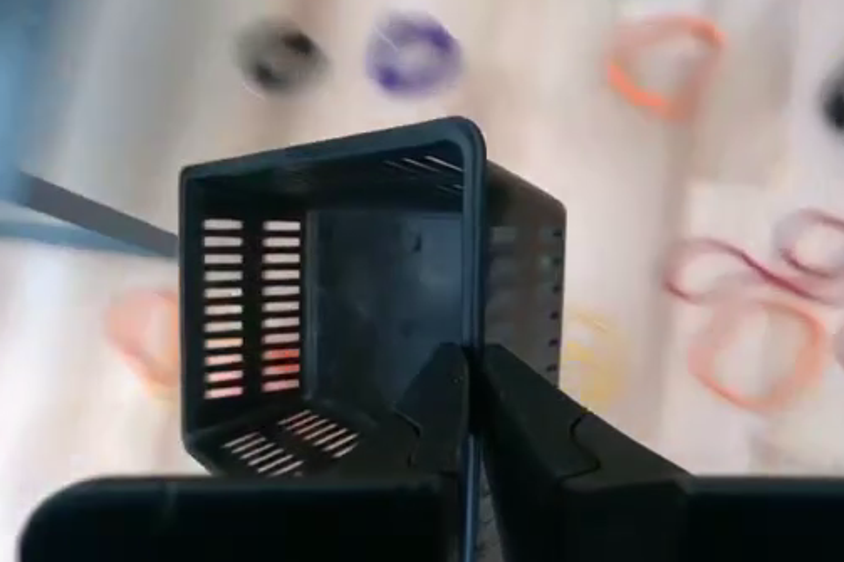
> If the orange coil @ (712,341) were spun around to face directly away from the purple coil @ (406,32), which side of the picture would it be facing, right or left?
right
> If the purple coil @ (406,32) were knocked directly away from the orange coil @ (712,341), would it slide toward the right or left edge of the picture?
left
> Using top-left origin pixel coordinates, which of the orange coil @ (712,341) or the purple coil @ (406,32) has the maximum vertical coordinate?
the orange coil
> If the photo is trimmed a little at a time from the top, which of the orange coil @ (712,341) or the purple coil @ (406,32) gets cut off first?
the purple coil
